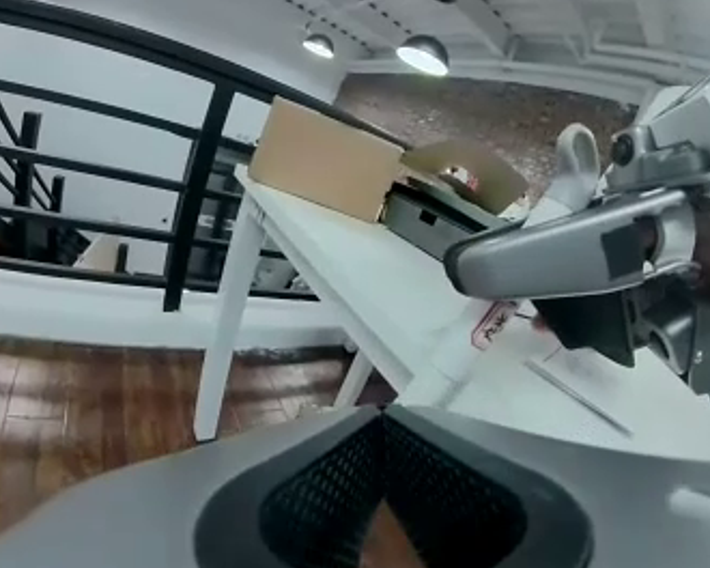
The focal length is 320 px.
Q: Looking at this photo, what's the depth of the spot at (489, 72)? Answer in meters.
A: 3.347 metres
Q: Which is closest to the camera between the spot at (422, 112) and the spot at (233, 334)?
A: The spot at (233, 334)
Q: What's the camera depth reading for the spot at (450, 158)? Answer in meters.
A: 0.469 metres
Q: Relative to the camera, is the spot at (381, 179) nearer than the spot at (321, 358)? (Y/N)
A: Y
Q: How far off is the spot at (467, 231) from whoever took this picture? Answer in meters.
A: 0.446 metres
